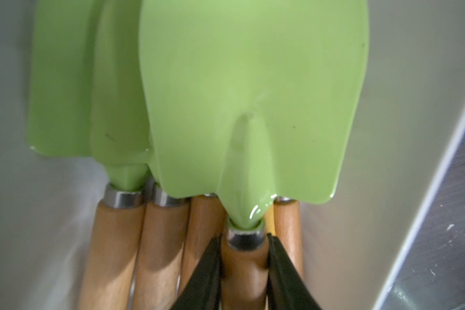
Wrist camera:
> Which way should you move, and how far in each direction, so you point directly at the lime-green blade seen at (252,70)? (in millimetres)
Needs 4 millimetres right and 84 millimetres up to point at the lime-green blade seen at (252,70).
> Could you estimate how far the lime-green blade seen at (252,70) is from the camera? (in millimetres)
It's roughly 55 millimetres from the lens.
